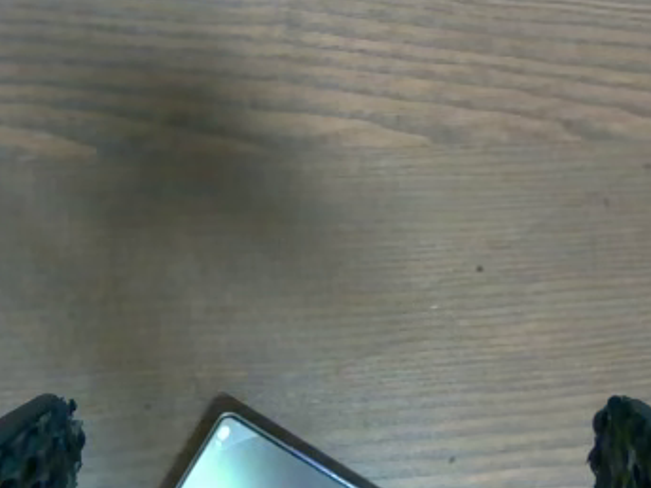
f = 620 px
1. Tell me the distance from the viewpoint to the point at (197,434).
Looks like 25.5 cm.
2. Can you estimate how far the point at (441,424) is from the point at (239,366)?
approx 9.3 cm
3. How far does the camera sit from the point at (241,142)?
Around 29.2 cm.
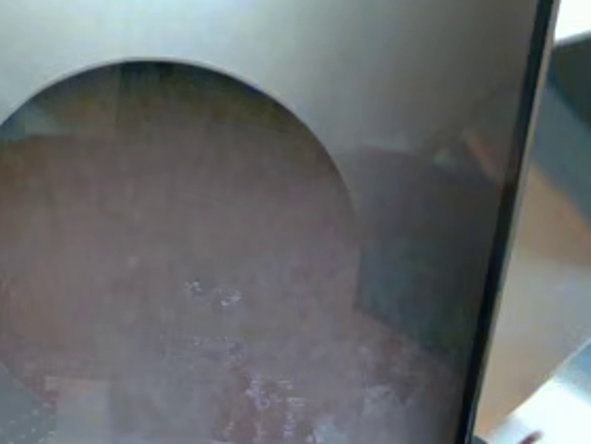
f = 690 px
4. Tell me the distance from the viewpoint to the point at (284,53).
Looks like 7.8 cm.
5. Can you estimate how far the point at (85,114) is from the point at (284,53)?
approx 2.4 cm
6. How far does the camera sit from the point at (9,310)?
Around 8.1 cm.
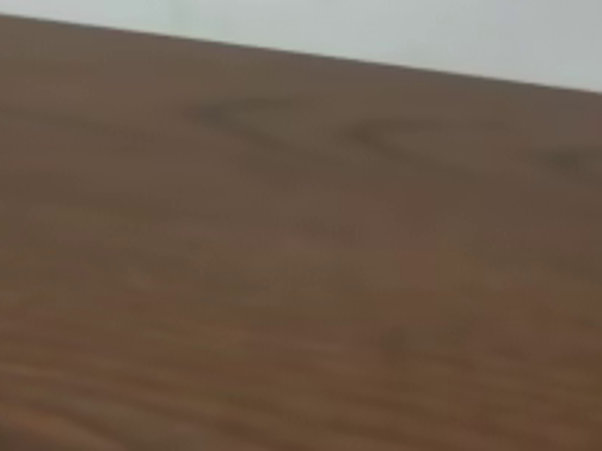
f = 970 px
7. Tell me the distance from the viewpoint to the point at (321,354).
Looks like 37.5 cm.
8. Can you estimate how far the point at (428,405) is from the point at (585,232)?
approx 16.5 cm
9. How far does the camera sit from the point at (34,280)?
Around 38.4 cm.
